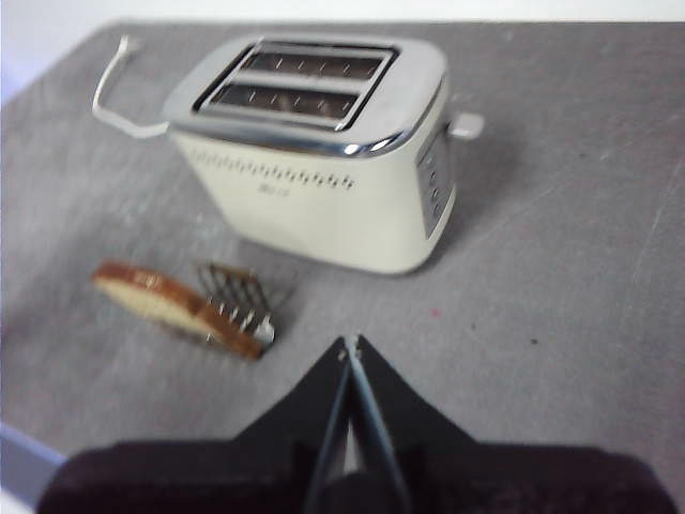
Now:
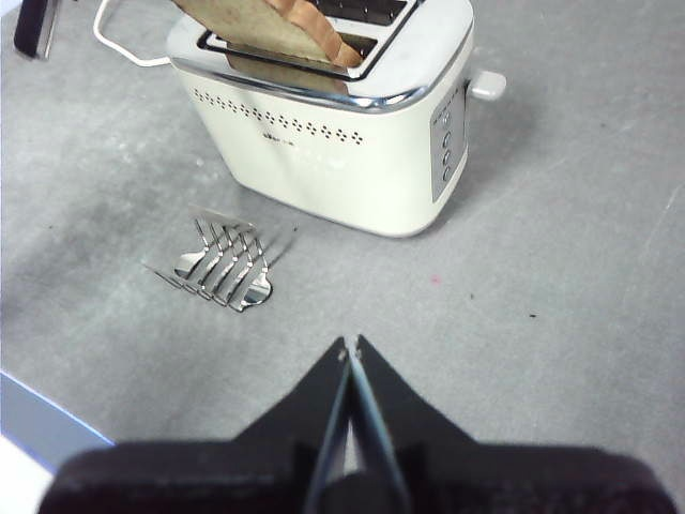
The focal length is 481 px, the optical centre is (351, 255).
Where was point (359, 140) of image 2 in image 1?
[348, 186]
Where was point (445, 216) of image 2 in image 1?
[440, 252]
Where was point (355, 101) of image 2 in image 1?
[342, 149]
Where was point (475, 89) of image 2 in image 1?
[456, 130]
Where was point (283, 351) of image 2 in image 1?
hidden
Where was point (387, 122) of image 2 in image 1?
[374, 166]
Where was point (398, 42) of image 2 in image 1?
[378, 94]
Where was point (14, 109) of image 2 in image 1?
[19, 182]
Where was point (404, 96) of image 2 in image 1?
[387, 141]
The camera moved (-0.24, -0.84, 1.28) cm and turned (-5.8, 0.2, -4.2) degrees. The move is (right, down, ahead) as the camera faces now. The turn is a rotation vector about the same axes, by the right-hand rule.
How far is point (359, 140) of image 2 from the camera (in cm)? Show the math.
Match in image 1: (348, 186)
Lens distortion: small
Without the rotation = (348, 186) rotated by (5.8, -0.2, 4.2) degrees = (353, 135)
Parallax in x = 353 - 359 = -6 px, too small to triangulate
Estimated depth ≈ 36.7 cm
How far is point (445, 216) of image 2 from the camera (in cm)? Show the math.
Match in image 1: (440, 252)
Lens distortion: small
Without the rotation = (440, 252) rotated by (5.8, -0.2, 4.2) degrees = (440, 210)
Parallax in y = 210 - 216 = -6 px, too small to triangulate
Estimated depth ≈ 49.3 cm
